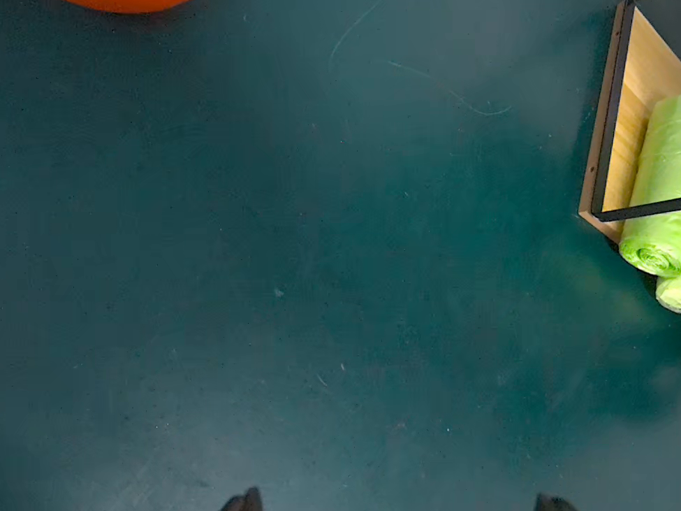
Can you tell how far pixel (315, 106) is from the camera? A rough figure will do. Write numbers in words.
ten inches
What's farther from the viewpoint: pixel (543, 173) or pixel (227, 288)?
pixel (543, 173)
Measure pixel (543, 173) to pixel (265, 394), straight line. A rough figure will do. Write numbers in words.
nine inches
